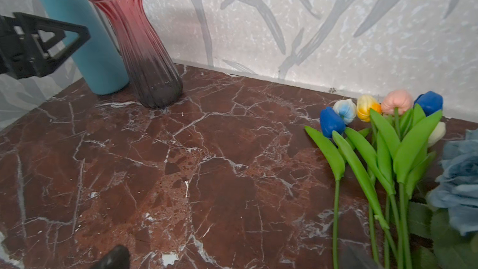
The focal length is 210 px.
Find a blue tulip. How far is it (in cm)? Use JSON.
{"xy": [333, 123], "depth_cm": 31.8}
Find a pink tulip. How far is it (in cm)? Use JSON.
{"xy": [398, 98], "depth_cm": 30.4}
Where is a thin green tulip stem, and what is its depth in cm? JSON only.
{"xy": [334, 232], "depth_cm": 25.2}
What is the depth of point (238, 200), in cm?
30.5
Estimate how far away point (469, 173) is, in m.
0.198
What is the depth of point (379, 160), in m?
0.280
